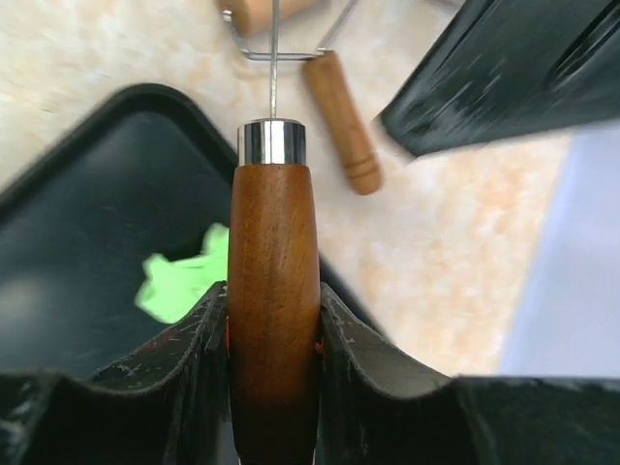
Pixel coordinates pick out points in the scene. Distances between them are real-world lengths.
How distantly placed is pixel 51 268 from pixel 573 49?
28.0 centimetres

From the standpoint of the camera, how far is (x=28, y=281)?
9.77 inches

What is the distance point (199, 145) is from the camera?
0.942 feet

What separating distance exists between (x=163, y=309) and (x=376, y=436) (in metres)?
0.244

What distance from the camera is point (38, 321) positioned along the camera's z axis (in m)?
0.255

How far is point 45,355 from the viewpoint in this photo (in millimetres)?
260

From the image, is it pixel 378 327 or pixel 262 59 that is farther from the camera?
pixel 378 327

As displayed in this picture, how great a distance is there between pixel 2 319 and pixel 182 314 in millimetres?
109

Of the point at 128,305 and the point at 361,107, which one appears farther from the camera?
the point at 361,107

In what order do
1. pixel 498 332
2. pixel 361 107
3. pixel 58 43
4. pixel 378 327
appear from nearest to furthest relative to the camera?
pixel 58 43, pixel 361 107, pixel 378 327, pixel 498 332

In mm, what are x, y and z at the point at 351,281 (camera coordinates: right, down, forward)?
(37, 45, 387)

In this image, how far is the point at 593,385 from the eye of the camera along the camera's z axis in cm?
3.6

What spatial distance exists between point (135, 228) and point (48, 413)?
259 mm

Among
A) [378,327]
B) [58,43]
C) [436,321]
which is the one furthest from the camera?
[436,321]

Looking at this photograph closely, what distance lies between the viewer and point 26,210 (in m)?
0.242

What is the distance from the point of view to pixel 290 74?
0.320m

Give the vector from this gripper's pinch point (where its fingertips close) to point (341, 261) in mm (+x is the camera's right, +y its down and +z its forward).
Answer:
(40, 4, 228)

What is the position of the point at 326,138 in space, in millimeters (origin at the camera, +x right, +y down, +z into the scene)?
(13, -78, 347)

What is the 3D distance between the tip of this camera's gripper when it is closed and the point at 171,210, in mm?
167

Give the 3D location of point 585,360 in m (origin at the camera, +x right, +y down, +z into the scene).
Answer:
(0.313, 0.146, 0.489)

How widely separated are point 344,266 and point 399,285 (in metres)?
0.075

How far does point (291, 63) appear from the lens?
1.044 feet

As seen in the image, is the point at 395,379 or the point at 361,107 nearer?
the point at 395,379

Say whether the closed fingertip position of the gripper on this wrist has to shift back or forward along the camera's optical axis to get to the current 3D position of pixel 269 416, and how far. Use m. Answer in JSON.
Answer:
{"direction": "back", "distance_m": 0.048}

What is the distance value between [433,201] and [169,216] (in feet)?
0.861

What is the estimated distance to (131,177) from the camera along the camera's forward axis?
0.271m

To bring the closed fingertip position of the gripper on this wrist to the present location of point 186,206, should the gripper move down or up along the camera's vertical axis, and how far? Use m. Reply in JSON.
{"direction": "up", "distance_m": 0.040}
